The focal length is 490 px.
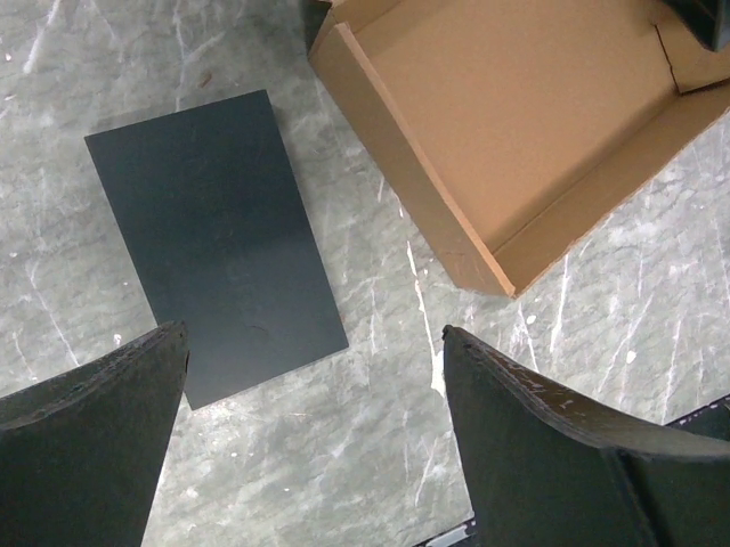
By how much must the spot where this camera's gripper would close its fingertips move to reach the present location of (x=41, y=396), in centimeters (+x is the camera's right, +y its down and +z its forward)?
(-4.4, 0.4, -6.3)

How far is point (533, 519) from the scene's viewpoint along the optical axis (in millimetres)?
84

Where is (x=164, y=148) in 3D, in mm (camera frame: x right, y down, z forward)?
(-107, -67, 257)

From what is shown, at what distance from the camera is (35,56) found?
25.3 centimetres

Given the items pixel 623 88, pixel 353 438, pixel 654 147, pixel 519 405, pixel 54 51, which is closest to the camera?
pixel 519 405

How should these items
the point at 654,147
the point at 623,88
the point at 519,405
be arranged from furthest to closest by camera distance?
the point at 623,88, the point at 654,147, the point at 519,405

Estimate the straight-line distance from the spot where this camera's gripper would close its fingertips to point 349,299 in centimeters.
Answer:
17.8

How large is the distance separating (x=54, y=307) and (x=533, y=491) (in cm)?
27.3

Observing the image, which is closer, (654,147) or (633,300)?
(654,147)

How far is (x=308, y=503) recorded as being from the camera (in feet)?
1.079

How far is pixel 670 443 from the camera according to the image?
6.6cm

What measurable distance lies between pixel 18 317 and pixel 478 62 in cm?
33.0

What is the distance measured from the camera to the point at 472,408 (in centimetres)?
11.8

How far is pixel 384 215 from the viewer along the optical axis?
331 millimetres

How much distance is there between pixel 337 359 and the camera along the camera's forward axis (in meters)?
0.327

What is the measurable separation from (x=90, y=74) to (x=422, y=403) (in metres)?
0.294

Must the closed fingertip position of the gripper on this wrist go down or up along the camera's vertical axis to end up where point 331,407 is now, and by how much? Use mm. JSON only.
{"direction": "down", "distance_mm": 71}

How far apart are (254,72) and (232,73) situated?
14 mm

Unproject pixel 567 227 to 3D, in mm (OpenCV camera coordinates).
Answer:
(133, -30, 333)

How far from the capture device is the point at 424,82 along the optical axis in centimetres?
33.2

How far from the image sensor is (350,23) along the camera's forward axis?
11.27 inches

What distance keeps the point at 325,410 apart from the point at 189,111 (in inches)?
8.01

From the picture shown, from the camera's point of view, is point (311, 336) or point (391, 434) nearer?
point (311, 336)

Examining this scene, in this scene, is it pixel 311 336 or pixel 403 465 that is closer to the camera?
pixel 311 336

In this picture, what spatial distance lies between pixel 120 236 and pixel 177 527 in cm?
18.4

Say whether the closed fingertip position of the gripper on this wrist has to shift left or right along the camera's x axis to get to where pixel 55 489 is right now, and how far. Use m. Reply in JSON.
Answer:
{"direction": "left", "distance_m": 0.035}

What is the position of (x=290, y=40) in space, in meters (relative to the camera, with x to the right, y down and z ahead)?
(-0.046, -0.143, 0.300)
